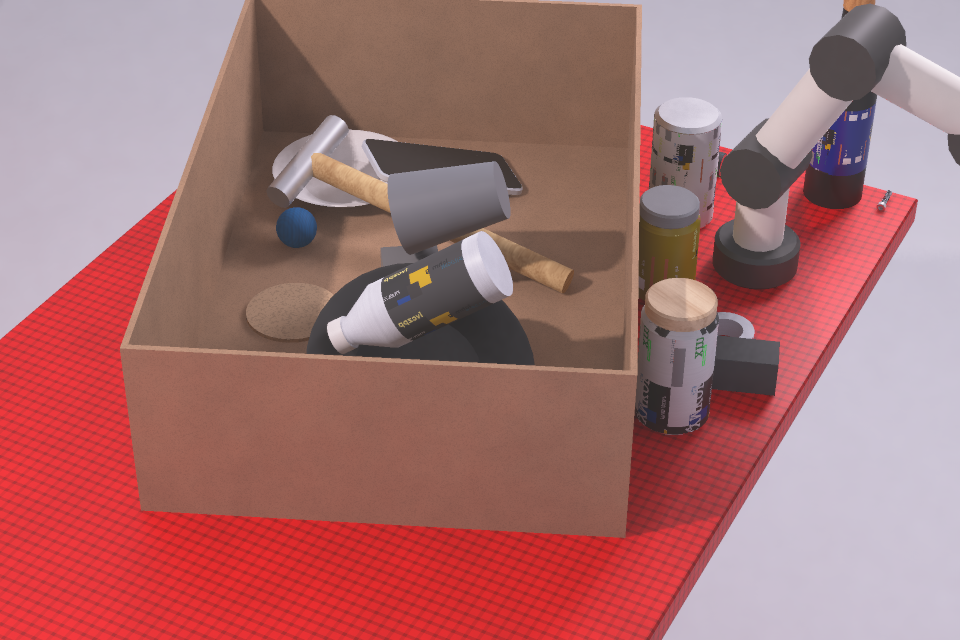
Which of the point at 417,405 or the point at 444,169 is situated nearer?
the point at 417,405

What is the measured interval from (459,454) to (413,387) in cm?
7.5

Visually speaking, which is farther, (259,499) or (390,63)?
(390,63)

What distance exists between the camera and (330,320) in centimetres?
167.2

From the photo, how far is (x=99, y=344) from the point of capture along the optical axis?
178.0 cm

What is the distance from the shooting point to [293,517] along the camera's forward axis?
159.5cm

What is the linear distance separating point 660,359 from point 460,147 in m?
0.501

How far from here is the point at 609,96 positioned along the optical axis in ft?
6.618

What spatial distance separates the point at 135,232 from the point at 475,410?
1.828 ft

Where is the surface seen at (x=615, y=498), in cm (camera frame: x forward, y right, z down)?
(155.6, 10.9, 14.3)

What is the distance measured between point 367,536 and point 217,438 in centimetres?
14.7

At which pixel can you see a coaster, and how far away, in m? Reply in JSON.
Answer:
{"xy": [286, 311], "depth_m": 1.811}

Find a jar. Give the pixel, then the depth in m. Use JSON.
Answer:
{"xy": [667, 235], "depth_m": 1.779}

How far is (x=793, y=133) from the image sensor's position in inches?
68.97

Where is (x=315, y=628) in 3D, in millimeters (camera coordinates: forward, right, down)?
(1498, -127, 238)

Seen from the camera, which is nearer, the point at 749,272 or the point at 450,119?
the point at 749,272

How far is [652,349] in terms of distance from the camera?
1.633m

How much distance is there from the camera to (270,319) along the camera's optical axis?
1801 mm

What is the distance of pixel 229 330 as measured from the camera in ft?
5.885
